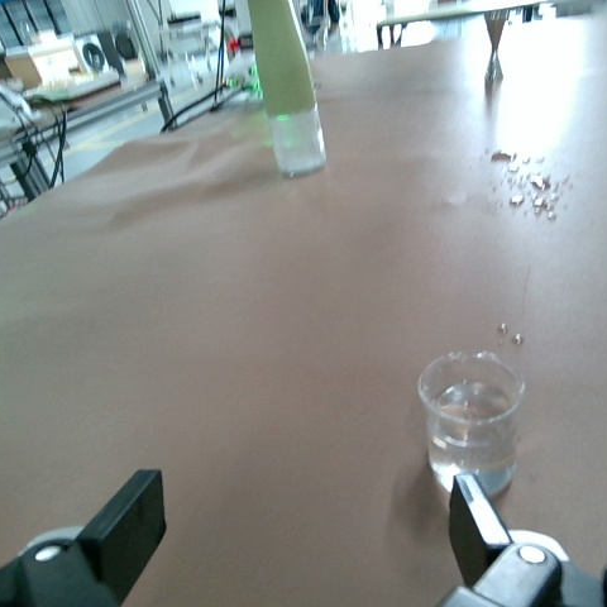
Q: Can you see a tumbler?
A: yes
